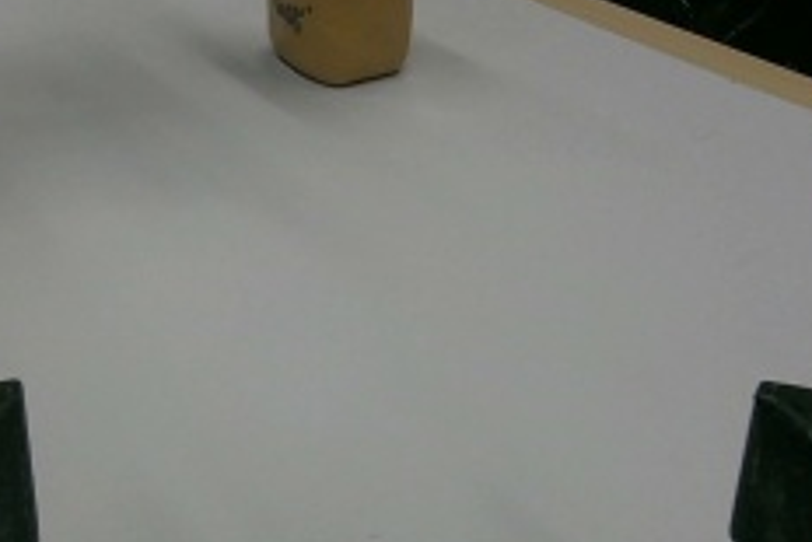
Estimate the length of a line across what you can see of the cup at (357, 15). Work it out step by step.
Real size ≈ 7.4 cm
Endpoints: (271, 15), (411, 15)
Size in the image = 411 - 271 = 140 px
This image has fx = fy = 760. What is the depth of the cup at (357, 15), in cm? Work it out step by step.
Distance from the camera = focal length × real size / size in the image = 760 × 7.4 / 140 = 40.2 cm
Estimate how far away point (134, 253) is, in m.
0.30
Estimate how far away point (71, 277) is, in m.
0.28
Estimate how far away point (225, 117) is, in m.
0.39
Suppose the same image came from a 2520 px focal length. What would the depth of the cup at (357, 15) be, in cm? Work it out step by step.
Distance from the camera = focal length × real size / size in the image = 2520 × 7.4 / 140 = 133.2 cm
